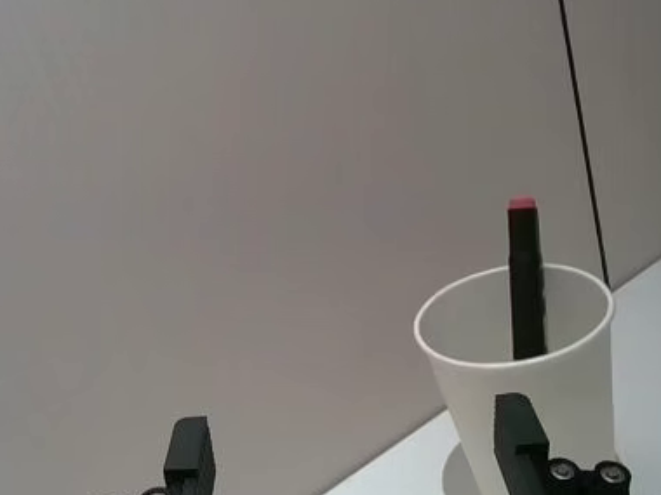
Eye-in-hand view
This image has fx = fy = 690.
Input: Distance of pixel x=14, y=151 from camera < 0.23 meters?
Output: no
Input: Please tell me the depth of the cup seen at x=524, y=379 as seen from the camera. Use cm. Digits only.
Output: 27.5
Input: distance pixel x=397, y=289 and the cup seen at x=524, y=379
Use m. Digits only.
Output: 0.138
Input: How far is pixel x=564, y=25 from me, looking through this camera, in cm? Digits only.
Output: 44.0
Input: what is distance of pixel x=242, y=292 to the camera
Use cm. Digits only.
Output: 35.2
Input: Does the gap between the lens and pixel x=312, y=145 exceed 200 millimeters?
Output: yes
